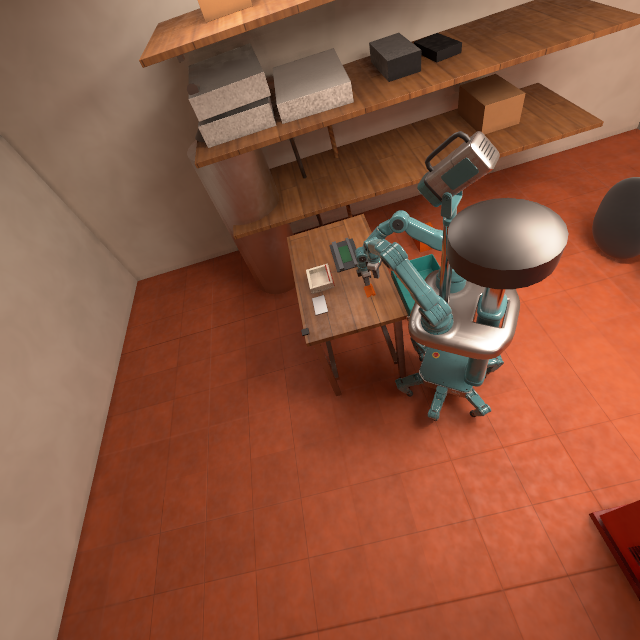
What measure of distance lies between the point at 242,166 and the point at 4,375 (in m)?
2.07

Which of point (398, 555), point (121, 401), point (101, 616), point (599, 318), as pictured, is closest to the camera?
point (398, 555)

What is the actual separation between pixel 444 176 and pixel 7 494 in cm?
288.2

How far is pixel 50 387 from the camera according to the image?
2.56 m

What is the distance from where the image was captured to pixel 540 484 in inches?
79.68

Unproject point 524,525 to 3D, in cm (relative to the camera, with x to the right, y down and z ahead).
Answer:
(112.9, 113.5, 192.9)

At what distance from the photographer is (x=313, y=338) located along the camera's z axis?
2.02m

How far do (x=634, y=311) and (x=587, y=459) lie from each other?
1210 mm

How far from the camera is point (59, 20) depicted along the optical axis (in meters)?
2.32

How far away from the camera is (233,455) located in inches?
100.42

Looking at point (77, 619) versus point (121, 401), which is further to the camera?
point (121, 401)

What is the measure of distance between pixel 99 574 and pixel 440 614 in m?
2.12

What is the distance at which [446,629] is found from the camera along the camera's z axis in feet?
5.76

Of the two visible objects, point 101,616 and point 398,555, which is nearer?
point 398,555

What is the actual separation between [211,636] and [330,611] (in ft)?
2.27

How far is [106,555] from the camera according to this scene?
2.34 metres

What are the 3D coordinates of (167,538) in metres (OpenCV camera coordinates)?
(-1.010, 1.447, 2.314)

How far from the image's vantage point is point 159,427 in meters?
2.83

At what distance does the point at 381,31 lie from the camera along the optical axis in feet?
8.76

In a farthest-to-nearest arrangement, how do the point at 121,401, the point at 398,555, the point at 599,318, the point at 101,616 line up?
the point at 121,401 → the point at 599,318 → the point at 101,616 → the point at 398,555

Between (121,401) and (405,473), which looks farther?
(121,401)

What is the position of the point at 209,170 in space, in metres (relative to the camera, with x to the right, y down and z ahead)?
(-0.765, -1.035, 2.419)

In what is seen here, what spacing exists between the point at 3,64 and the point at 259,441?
321.1cm
